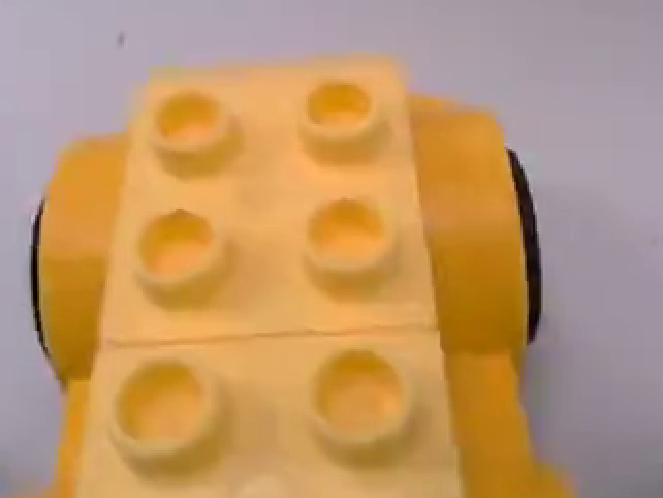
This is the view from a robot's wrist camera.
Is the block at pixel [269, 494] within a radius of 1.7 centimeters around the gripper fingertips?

no

